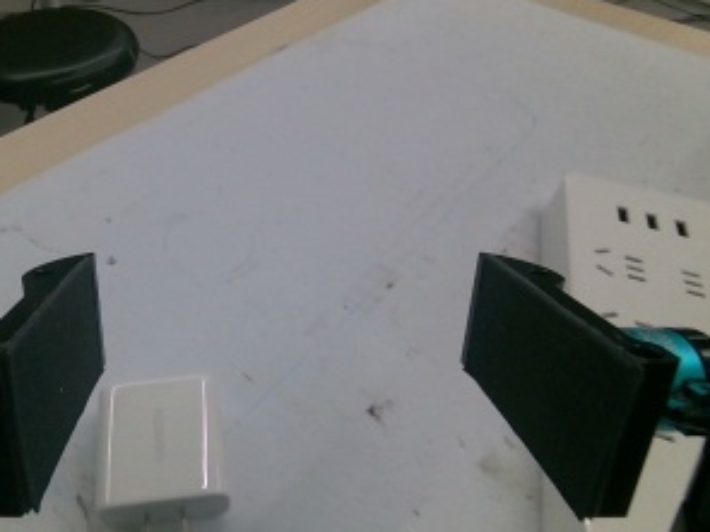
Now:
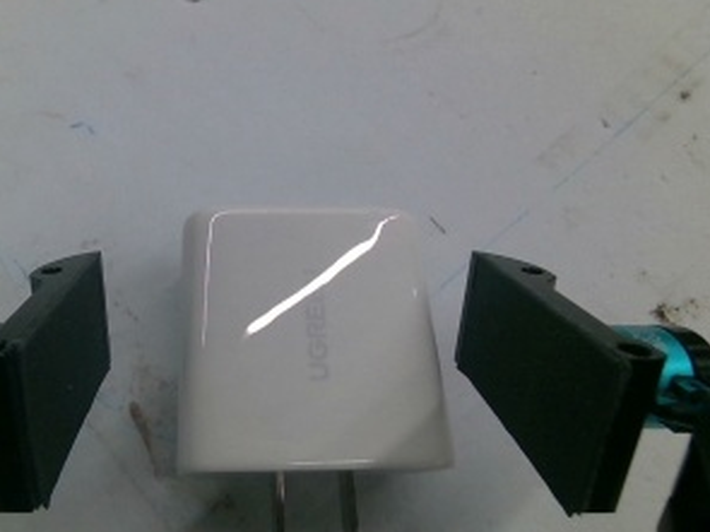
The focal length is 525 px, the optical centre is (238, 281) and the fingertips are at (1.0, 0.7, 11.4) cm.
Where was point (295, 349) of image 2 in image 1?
[150, 446]
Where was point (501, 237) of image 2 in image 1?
[284, 379]
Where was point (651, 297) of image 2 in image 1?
[366, 402]
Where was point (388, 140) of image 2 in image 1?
[221, 332]
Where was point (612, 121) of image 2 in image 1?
[349, 305]
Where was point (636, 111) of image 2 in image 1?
[362, 298]
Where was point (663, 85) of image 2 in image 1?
[378, 281]
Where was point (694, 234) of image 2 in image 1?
[393, 364]
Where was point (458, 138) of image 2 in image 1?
[260, 326]
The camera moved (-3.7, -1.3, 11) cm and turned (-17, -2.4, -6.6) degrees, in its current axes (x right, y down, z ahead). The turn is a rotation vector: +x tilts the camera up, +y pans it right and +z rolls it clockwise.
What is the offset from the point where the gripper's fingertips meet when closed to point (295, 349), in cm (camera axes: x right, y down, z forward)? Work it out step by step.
In image 1: (150, 446)
Lens distortion: small
Without the rotation = (150, 446) rotated by (17, 2.4, 6.6) degrees = (167, 276)
Shift in x = 167 − 295 = -128 px
Pixels from centre = 167 − 238 = -71 px
Depth = (focal length × move right − pixels from centre × move ahead) ÷ shift = (525 × (-3.7) − (-71) × 11) ÷ (-128) = (-1942.5 − (-781)) ÷ (-128) = -1161.5 ÷ (-128) = 9.1 cm
Right of the camera = (x − centre x) × depth ÷ focal length = (295 − 238) × 9.1 ÷ 525 = 1.0 cm
Down from the camera = (y − centre y) × depth ÷ focal length = (349 − 281) × 9.1 ÷ 525 = 1.2 cm
From the fingertips = (right, down, depth) − fingertips = (1.0, 1.2, 9.1) − (1.0, 0.7, 11.4) = (0.0, 0.5, -2.3) cm
If I closed now, would that point be between the fingertips? yes
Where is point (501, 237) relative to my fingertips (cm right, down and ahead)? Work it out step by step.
In image 1: (284, 379)
Lens distortion: small
Without the rotation = (284, 379) rotated by (17, 2.4, 6.6) degrees = (303, 228)
Shift in x = 303 − 501 = -198 px
Pixels from centre = 303 − 238 = 65 px
Depth = (focal length × move right − pixels from centre × move ahead) ÷ shift = (525 × (-3.7) − 65 × 11) ÷ (-198) = (-1942.5 − 715) ÷ (-198) = -2657.5 ÷ (-198) = 13.4 cm
Right of the camera = (x − centre x) × depth ÷ focal length = (501 − 238) × 13.4 ÷ 525 = 6.7 cm
Down from the camera = (y − centre y) × depth ÷ focal length = (237 − 281) × 13.4 ÷ 525 = -1.1 cm
From the fingertips = (right, down, depth) − fingertips = (6.7, -1.1, 13.4) − (1.0, 0.7, 11.4) = (5.7, -1.8, 2.0) cm
If I closed now, would that point be between the fingertips? no
